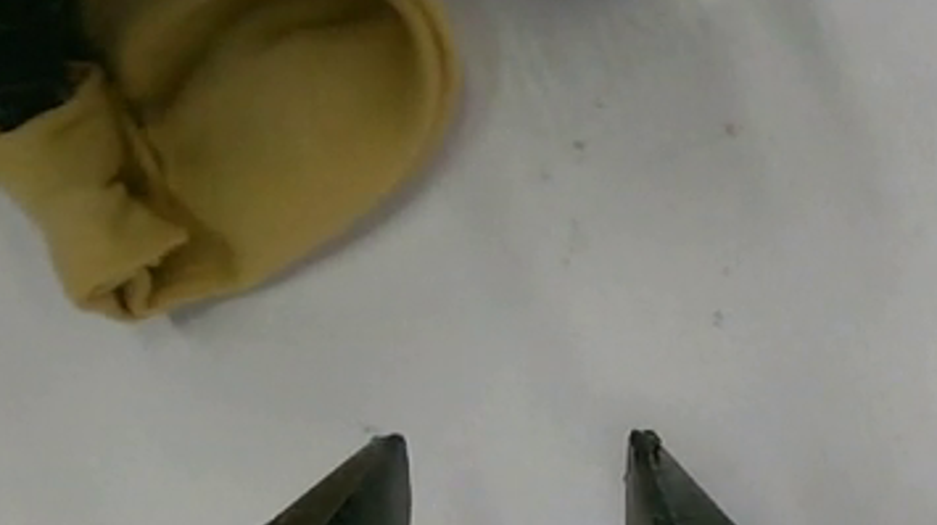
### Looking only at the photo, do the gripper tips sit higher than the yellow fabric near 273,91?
No.

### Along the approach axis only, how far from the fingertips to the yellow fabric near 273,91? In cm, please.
9.0 cm.

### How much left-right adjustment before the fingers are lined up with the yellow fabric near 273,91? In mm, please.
Left 51 mm.

